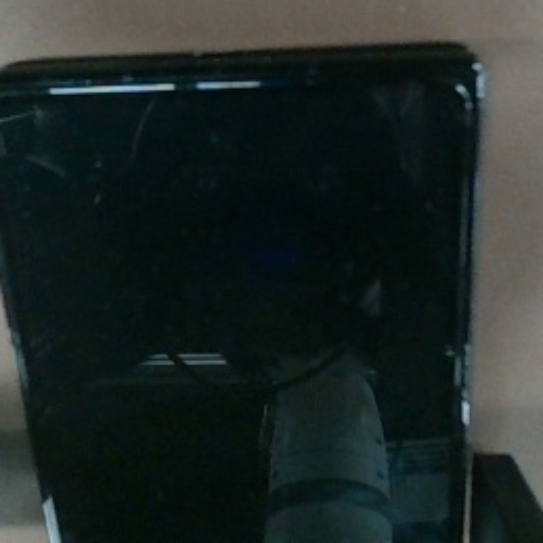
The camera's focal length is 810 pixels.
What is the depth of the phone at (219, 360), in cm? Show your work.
Real size ≈ 6.9 cm
Opposite edges: (19, 362), (465, 359)
Apparent size = √((465 − 19)² + (362 − 359)²) = 446 px
Depth = focal length × real size / apparent size = 810 × 6.9 / 446 = 12.5 cm
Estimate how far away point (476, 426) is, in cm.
14.5
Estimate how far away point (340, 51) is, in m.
0.11
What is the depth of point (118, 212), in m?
0.12
